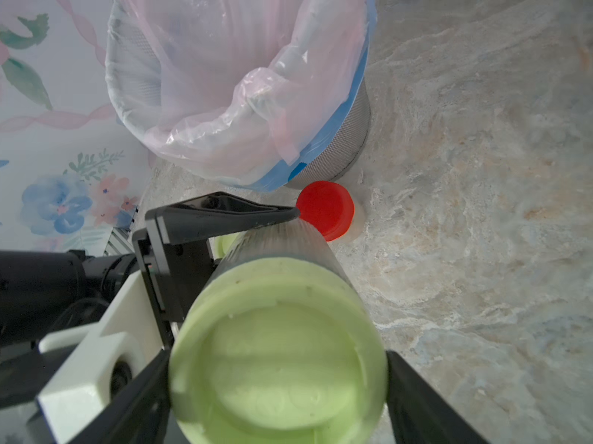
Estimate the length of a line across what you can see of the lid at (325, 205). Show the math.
True span ≈ 7.1 cm
Opposite edges: (305, 188), (349, 226)
Span in pixels = √((349 − 305)² + (226 − 188)²) = 58 px
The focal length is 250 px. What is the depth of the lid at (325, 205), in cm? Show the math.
Distance from the camera = focal length × true span ÷ span in pixels = 250 × 7.1 ÷ 58 = 30.6 cm
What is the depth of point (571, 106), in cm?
30.5
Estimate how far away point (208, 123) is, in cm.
18.5
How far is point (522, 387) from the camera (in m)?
0.301
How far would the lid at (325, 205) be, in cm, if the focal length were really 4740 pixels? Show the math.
Distance from the camera = focal length × true span ÷ span in pixels = 4740 × 7.1 ÷ 58 = 580.2 cm
